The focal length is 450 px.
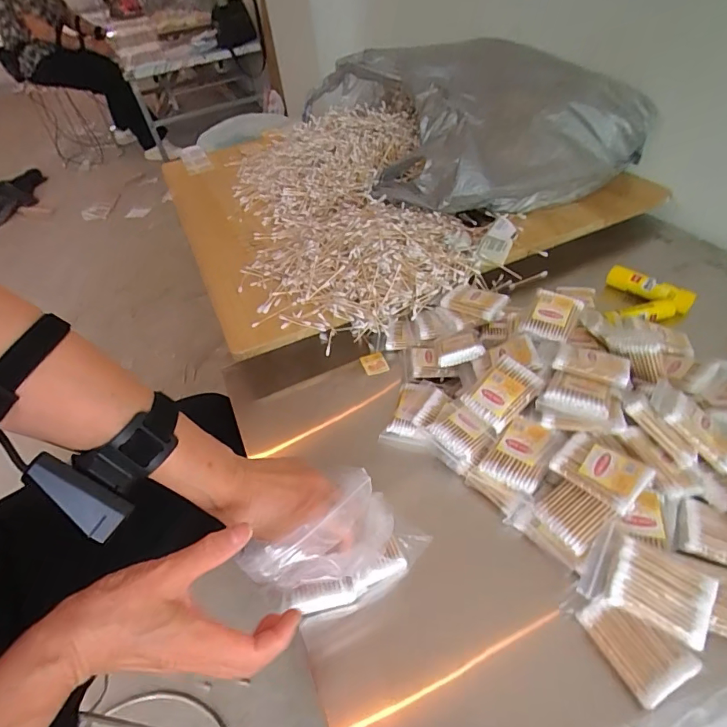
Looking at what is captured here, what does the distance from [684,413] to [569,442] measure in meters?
0.116

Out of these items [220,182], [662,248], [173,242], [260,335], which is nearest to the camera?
[260,335]

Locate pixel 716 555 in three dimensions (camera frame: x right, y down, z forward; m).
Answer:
(0.302, 0.164, 0.384)

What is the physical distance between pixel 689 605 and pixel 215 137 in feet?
5.085

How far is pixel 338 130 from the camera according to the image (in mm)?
889

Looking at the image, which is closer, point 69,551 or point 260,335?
point 69,551

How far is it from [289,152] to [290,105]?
5.742 ft

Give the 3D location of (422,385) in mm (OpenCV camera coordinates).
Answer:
(72, 27, 553)

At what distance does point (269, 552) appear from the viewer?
32.6cm

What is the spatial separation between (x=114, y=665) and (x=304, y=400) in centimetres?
42.9

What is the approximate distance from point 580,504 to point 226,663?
31.3 cm

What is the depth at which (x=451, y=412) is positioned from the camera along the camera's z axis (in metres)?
0.495

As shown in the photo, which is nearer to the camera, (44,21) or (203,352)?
(203,352)

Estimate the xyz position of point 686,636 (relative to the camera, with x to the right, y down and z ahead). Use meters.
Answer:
(0.246, 0.208, 0.342)

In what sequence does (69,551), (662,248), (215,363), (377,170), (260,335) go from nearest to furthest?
(69,551)
(260,335)
(662,248)
(377,170)
(215,363)

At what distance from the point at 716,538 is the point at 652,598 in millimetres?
93

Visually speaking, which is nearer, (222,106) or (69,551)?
(69,551)

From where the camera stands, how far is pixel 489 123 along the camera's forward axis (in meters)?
0.741

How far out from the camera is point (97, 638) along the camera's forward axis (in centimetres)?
25.8

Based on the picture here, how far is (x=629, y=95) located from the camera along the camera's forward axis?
66.7 centimetres

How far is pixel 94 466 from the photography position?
304mm

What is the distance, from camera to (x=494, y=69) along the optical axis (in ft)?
2.432

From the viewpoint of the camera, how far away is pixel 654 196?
68.2 centimetres
